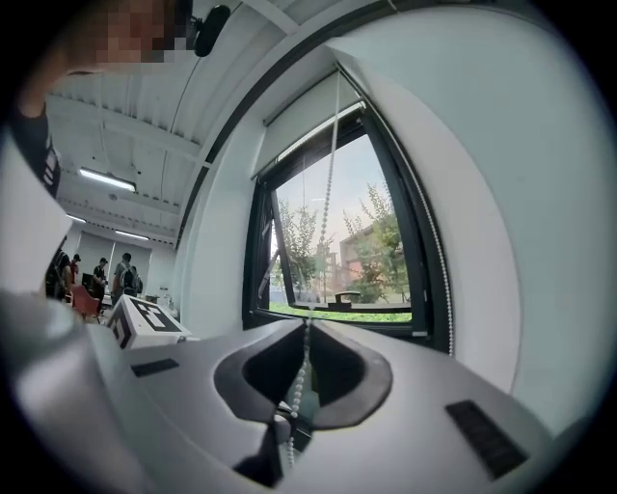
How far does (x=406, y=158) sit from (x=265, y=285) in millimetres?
800

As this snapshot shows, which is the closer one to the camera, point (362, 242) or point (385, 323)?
point (385, 323)

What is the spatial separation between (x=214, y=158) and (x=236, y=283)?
1.835 metres

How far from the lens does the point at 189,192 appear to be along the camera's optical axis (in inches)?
77.76

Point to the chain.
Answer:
(329,182)

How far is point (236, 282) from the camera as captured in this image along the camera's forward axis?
66.8cm

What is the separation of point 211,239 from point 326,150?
0.697 m

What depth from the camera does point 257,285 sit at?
2.344 feet

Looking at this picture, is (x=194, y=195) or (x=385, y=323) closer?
(x=385, y=323)

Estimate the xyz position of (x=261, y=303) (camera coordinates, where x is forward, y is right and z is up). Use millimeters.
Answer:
(715, -258, -289)

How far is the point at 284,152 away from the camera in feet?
2.421

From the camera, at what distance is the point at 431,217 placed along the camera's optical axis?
0.797ft

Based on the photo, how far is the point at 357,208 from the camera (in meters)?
0.568

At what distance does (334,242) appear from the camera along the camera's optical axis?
63.5 cm

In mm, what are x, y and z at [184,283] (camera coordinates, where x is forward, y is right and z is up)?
(1069, -1159, -320)

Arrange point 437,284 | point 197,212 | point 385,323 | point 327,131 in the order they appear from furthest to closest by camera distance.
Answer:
point 197,212
point 327,131
point 385,323
point 437,284

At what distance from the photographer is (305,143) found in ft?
2.040

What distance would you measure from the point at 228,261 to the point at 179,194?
2.897 metres
